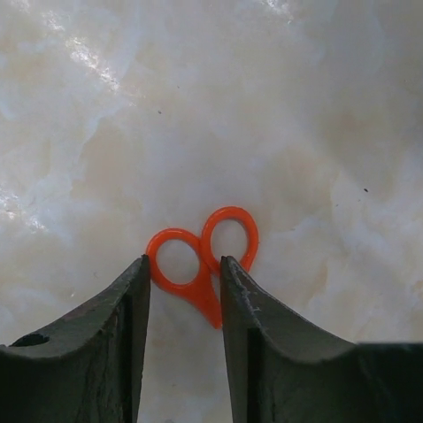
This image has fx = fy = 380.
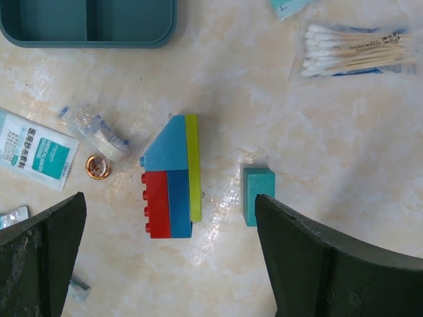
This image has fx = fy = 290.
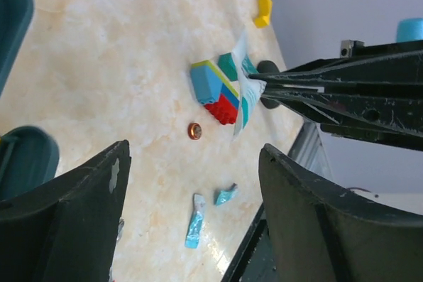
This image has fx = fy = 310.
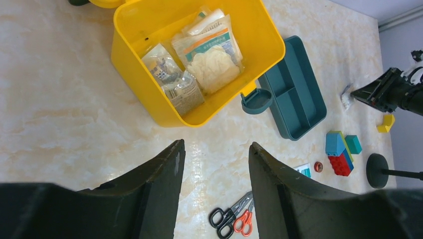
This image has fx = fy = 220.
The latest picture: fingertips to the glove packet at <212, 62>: 242 millimetres
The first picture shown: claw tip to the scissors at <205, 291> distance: 16 millimetres
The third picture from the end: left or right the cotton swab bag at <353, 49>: Right
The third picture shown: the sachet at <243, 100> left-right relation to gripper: Right
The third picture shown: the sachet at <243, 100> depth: 199 millimetres
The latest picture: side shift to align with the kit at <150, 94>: Left 83 millimetres
